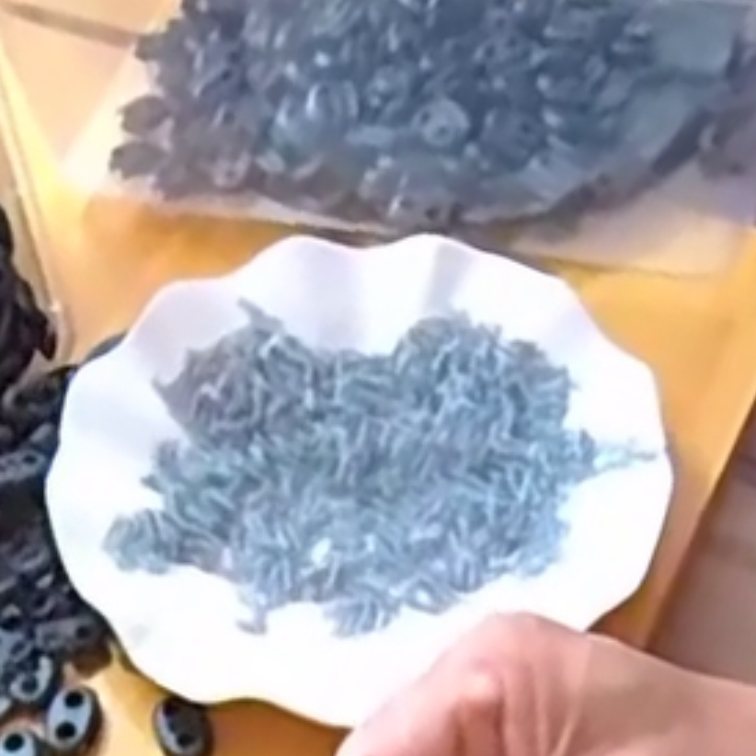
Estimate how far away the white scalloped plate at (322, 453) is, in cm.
49.1
